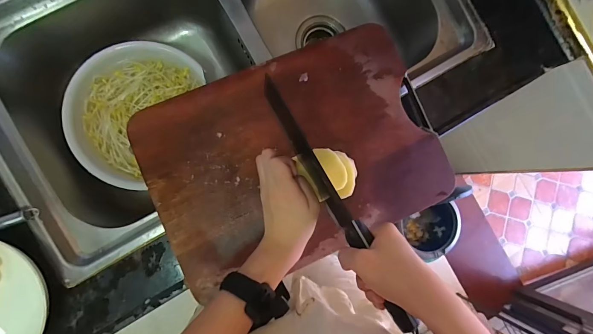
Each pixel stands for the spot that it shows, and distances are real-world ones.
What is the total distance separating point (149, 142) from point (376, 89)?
12.78 inches

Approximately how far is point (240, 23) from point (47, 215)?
0.386 metres

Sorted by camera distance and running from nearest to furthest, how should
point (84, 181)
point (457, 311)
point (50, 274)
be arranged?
point (457, 311)
point (50, 274)
point (84, 181)

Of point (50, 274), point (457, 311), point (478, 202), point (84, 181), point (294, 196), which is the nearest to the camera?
point (457, 311)

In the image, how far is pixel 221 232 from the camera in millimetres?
421

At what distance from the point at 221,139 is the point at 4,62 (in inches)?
13.13

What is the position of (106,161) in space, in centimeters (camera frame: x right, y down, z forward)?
(-32.8, -1.0, 55.6)

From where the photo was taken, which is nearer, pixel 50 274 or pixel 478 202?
pixel 50 274

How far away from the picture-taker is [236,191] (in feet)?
1.415

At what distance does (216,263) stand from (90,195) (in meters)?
0.269

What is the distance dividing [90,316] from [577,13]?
805 mm

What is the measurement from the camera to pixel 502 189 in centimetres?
145.4

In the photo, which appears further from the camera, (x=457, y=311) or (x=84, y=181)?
(x=84, y=181)

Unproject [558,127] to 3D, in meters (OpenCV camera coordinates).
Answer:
(0.488, -0.074, 0.601)

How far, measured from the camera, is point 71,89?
52.5 cm

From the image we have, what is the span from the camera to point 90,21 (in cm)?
59.1

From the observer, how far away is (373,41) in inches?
18.86

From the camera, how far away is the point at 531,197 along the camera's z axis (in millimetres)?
1480

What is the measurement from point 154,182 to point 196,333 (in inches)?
7.88

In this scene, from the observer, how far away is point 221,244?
0.420 m

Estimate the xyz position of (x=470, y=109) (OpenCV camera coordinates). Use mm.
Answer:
(275, -91, 510)

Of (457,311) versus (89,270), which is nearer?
(457,311)

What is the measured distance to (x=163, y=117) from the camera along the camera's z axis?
17.10 inches
